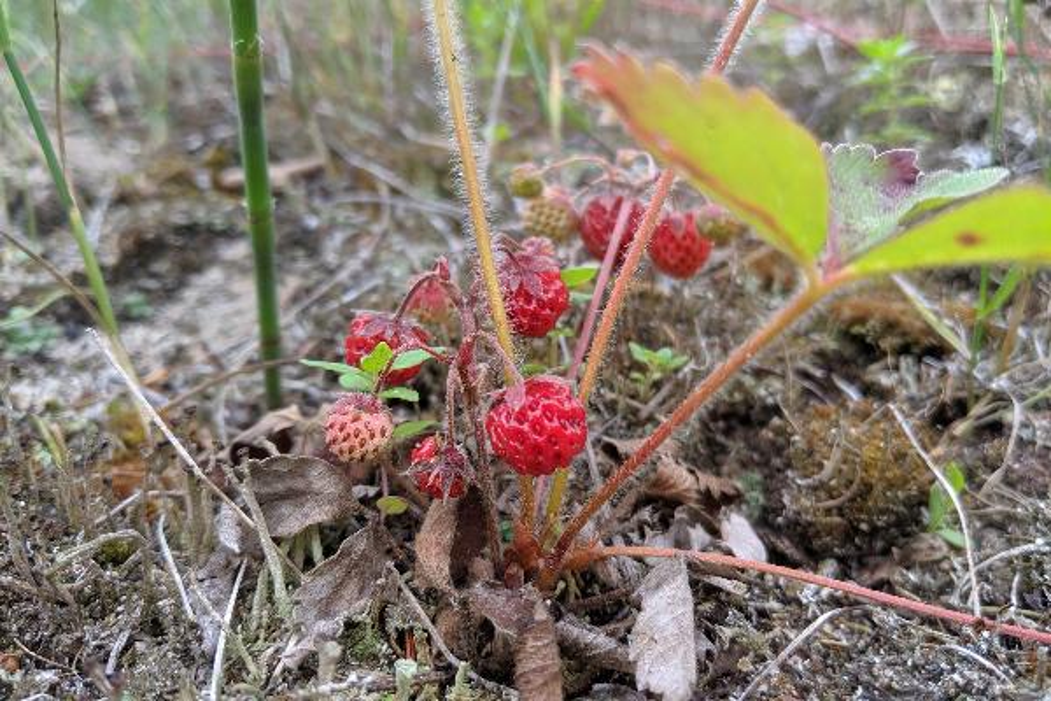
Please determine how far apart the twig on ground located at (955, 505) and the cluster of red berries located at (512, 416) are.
80 mm
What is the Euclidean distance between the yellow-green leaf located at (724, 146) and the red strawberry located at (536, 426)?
50 mm
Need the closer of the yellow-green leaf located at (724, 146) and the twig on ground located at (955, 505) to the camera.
The yellow-green leaf
